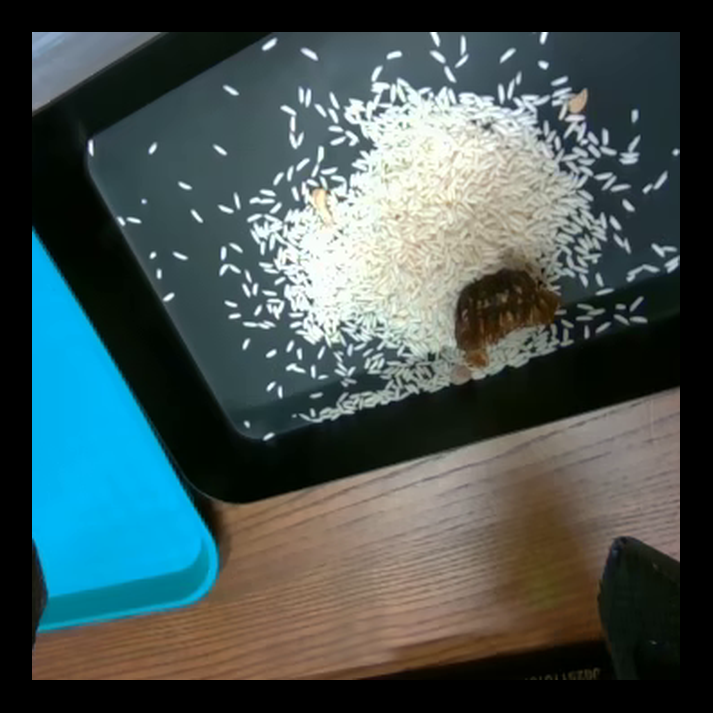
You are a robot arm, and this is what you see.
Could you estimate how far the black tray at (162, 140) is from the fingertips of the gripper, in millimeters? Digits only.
209
